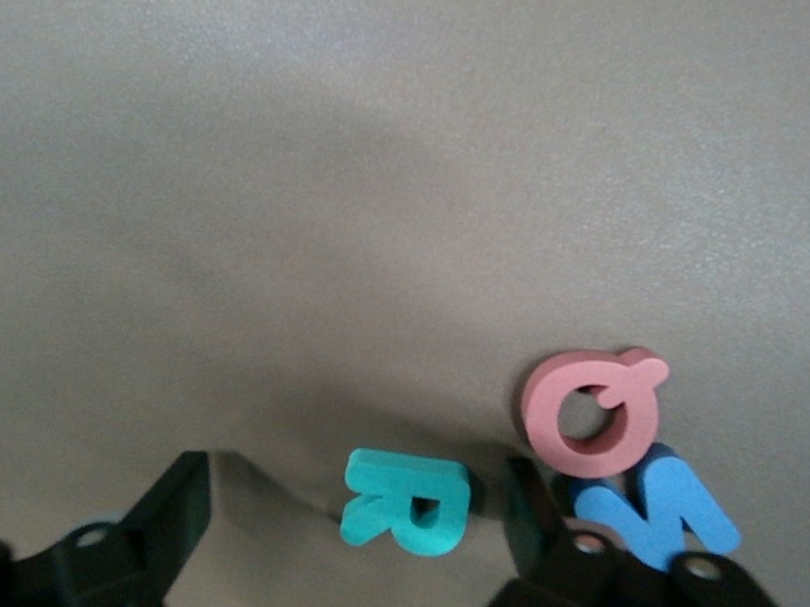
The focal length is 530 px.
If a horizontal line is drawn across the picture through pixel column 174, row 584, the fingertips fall above it.
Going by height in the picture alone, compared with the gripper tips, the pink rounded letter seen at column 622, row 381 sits higher.
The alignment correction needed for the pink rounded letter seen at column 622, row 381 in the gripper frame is 6.8 centimetres to the right and 4.1 centimetres up.
